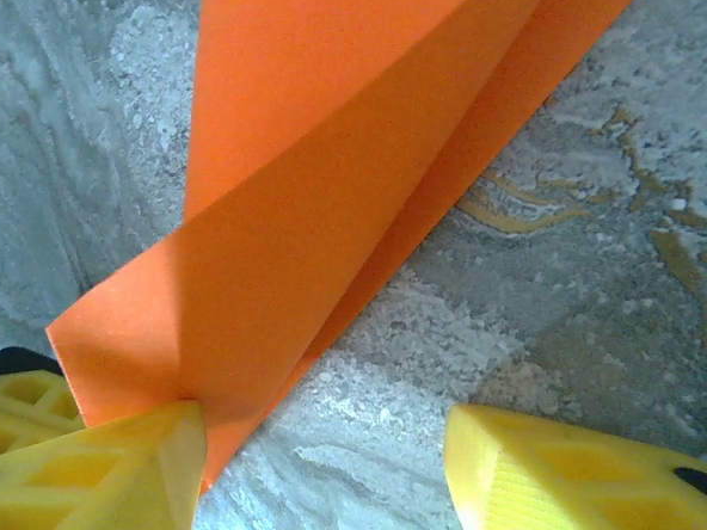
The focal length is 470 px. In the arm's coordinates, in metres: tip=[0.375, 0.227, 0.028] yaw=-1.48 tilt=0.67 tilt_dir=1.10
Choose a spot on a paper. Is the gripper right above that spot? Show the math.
Paper: at (405, 79)
Where the gripper would land: (363, 397)
Offset right in the image: about 0.018 m
Offset up in the image: about 0.064 m
Image right, in the arm's axes = (cos(yaw), sin(yaw)) = (cos(-1.48), sin(-1.48)) = (0.091, -0.996)
Image up, in the arm's axes = (-sin(yaw), cos(yaw)) = (0.996, 0.091)
Move = offset right * image right + offset up * image up = 0.018 * (0.091, -0.996) + 0.064 * (0.996, 0.091) = (0.065, -0.012) m
Goal = tip + move = (0.375, 0.227) + (0.065, -0.012) = (0.440, 0.215) m
Length of the move = sqrt(0.065^2 + (-0.012)^2) = 0.066 m
Lined up (within 0.02 m)? 0.066 >= 0.02, so no
